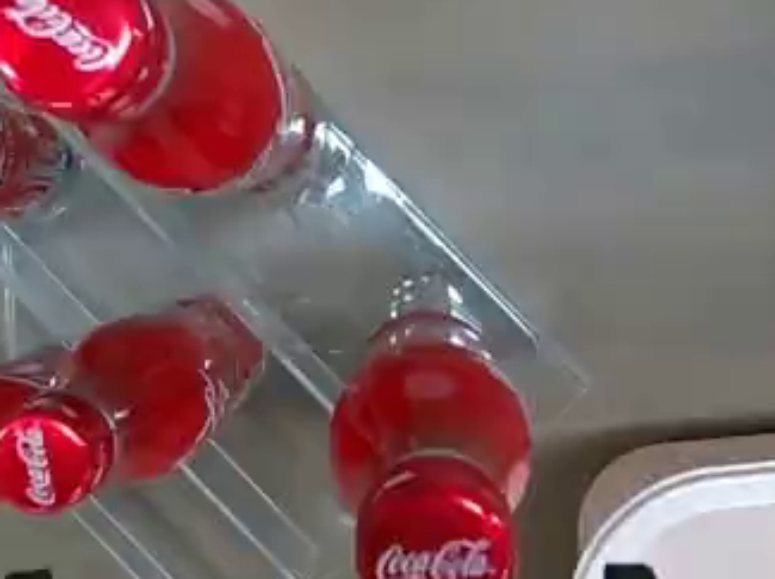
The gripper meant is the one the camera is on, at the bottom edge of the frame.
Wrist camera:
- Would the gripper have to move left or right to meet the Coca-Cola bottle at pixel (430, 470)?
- right
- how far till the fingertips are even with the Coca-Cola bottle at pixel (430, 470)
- 0.4 inches
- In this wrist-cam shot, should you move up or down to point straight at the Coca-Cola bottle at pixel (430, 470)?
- up
